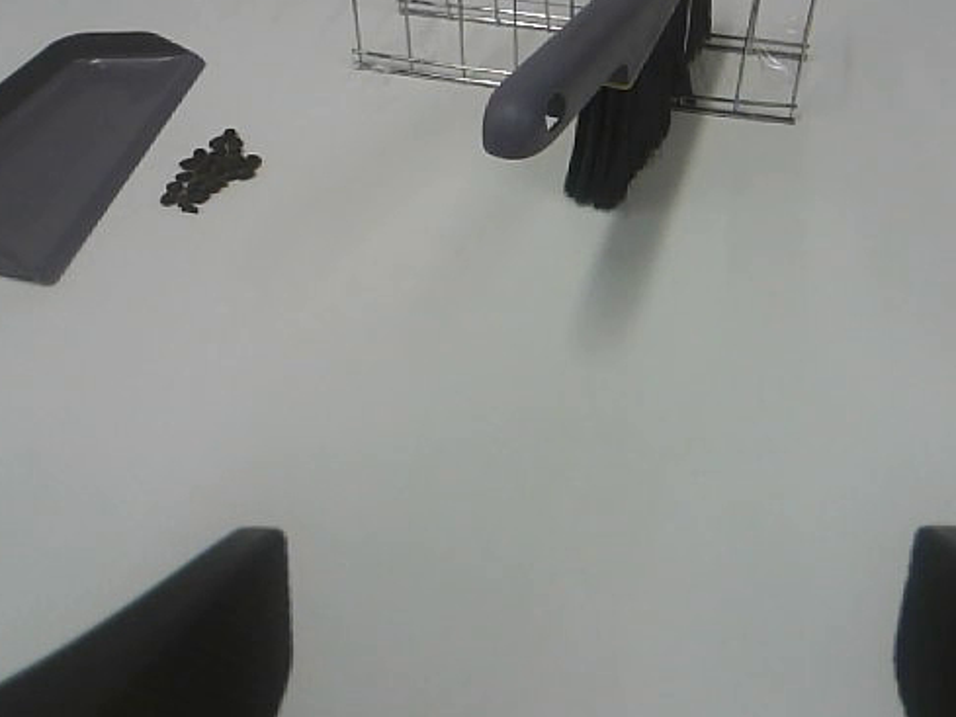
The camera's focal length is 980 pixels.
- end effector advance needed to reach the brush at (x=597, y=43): 38.0 cm
